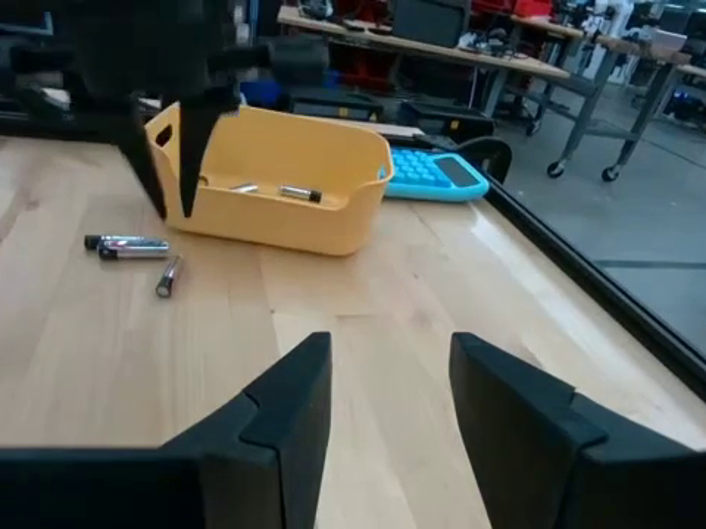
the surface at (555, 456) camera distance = 6.3 centimeters
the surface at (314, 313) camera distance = 34.8 centimeters
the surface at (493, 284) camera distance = 43.2 centimeters
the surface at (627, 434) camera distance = 6.1 centimeters
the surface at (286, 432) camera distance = 6.1 centimeters
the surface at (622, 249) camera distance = 274.6 centimeters
